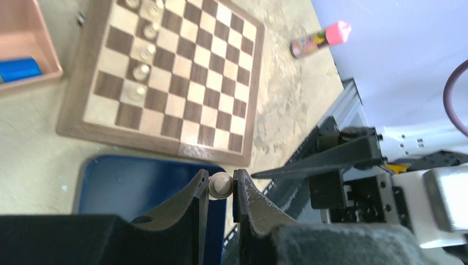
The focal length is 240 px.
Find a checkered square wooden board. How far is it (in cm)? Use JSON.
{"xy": [187, 116], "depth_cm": 35.4}
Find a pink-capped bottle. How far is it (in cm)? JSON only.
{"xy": [332, 36], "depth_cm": 48.9}
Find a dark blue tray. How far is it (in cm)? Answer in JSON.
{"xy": [126, 185], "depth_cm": 31.4}
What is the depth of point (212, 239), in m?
0.357
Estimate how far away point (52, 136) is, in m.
0.270
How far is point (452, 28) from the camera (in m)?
0.538
